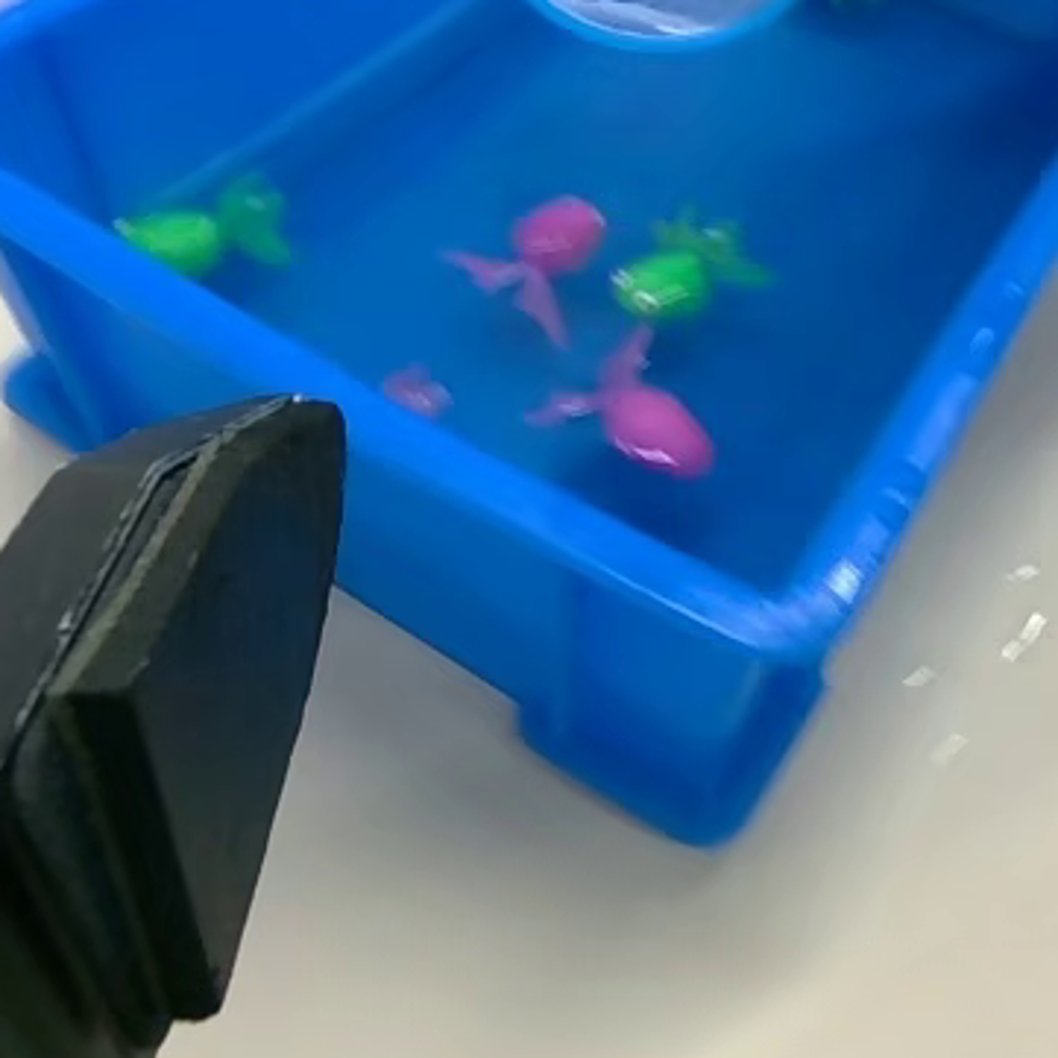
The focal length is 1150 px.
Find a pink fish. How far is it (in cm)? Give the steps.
Pixel: (558, 235)
Opposite edges: (517, 285), (583, 200)
Apparent size = √((583 - 517)² + (285 - 200)²) = 108 px
Physical size ≈ 2.6 cm
Distance from the camera = focal length × physical size / apparent size = 1150 × 2.6 / 108 = 27.7 cm
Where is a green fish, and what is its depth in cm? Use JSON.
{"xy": [696, 256], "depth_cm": 27.7}
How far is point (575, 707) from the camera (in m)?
0.21
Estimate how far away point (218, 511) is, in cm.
6.9
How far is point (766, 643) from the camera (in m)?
0.15
